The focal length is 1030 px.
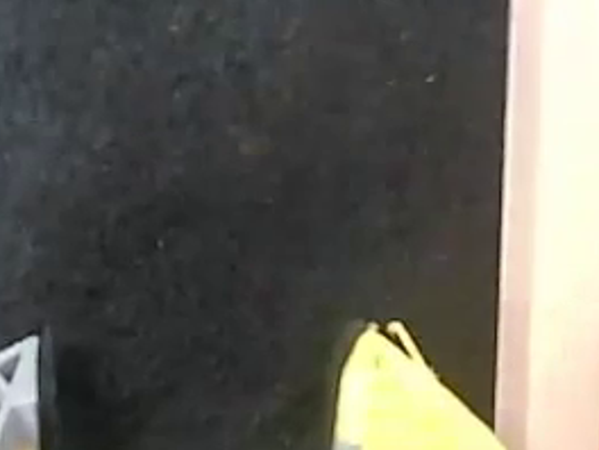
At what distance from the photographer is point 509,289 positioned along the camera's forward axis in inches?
4.96

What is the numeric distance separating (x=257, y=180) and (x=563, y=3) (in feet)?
0.123

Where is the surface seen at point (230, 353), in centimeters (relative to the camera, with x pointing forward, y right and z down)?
(12.2, -0.8, 1.5)

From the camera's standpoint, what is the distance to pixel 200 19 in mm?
115

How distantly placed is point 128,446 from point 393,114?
4.9cm

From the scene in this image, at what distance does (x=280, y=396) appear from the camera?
12.4 centimetres

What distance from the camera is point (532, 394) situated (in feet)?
0.406

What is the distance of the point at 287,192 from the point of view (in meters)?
0.120

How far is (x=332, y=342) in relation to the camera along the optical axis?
124 mm

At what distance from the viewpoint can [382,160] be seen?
12.2 centimetres

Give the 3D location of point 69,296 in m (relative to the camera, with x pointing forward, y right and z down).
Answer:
(0.117, -0.026, 0.008)

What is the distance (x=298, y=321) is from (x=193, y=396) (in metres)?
0.015

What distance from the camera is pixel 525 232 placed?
123 millimetres

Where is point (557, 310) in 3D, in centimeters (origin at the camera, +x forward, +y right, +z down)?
(12.3, 2.8, 0.9)

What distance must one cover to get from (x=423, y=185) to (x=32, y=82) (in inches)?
1.82

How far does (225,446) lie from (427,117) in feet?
0.147

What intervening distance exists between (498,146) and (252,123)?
28mm

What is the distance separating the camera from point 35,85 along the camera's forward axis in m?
0.112
